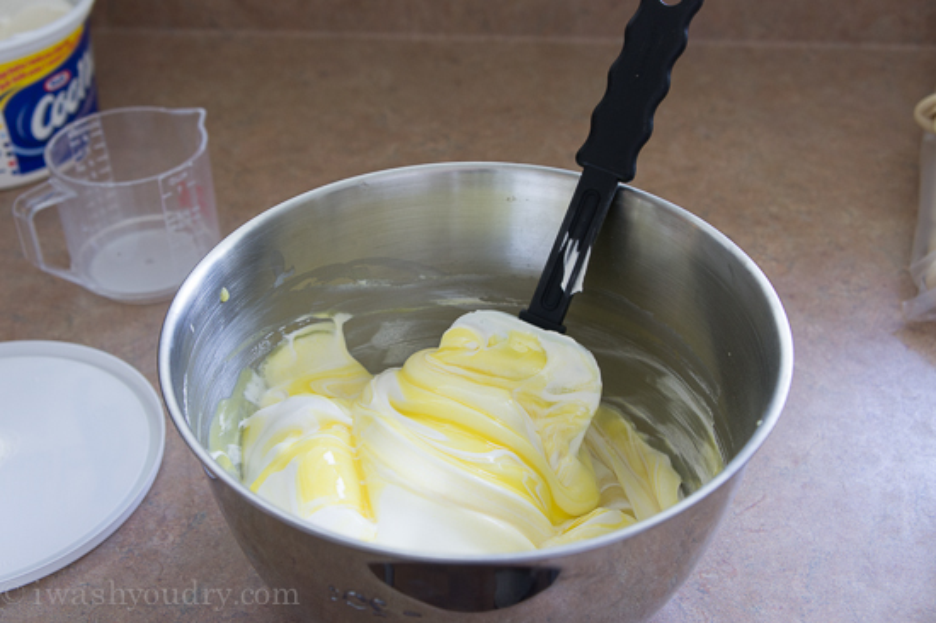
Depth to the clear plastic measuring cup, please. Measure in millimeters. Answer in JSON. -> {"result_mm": 672}
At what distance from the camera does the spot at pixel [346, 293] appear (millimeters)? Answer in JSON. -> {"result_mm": 572}
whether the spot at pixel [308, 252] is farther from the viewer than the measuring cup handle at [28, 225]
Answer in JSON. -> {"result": false}
